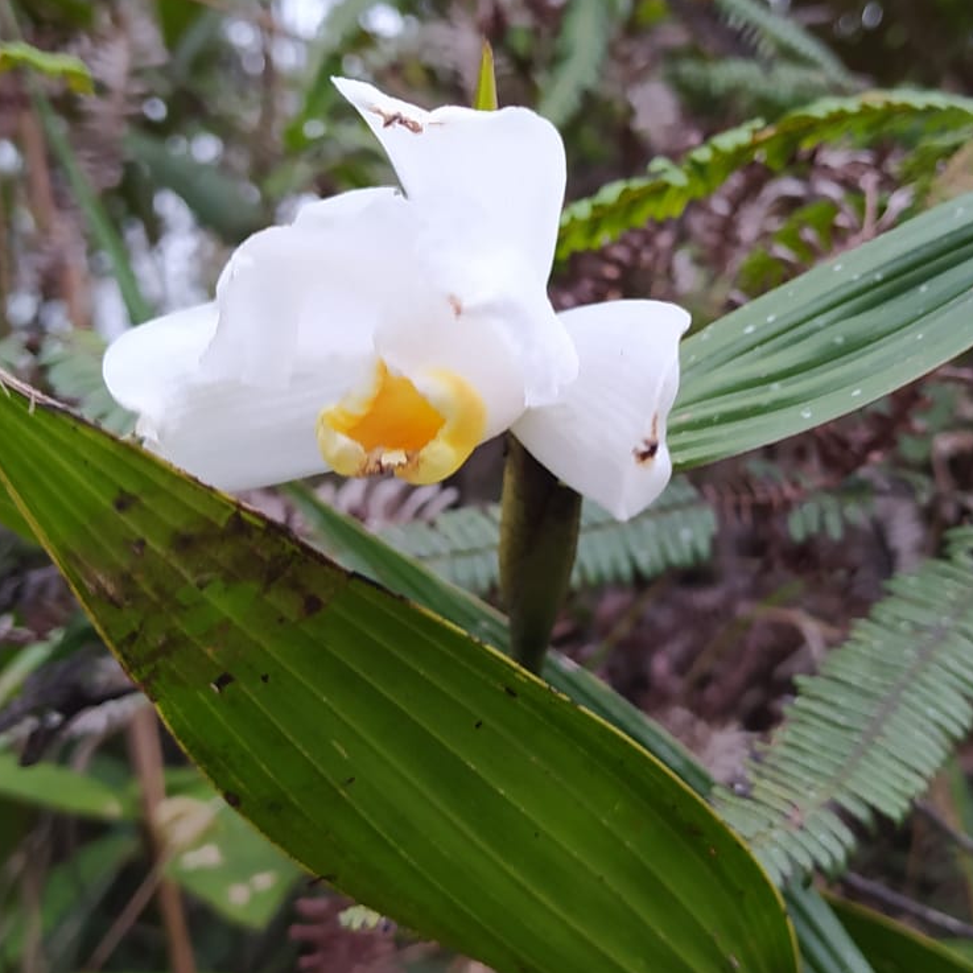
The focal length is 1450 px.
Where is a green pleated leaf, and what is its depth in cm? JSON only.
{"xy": [398, 745], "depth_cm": 19.7}
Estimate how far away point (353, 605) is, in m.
0.19
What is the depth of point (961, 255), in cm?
22.0
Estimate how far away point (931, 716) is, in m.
0.27
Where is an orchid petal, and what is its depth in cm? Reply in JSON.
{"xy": [474, 170], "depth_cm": 19.3}
